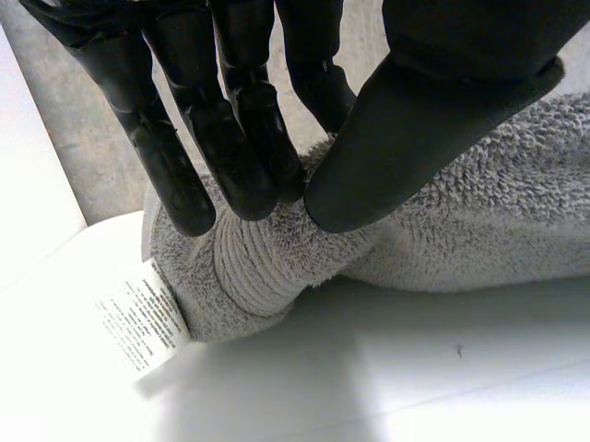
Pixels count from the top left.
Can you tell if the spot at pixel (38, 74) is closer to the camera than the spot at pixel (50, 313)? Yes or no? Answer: No.
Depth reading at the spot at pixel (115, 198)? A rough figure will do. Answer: Roughly 64 cm from the viewpoint.
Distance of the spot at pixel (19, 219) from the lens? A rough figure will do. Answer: Close to 48 cm.
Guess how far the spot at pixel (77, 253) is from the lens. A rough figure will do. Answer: About 51 cm from the camera.
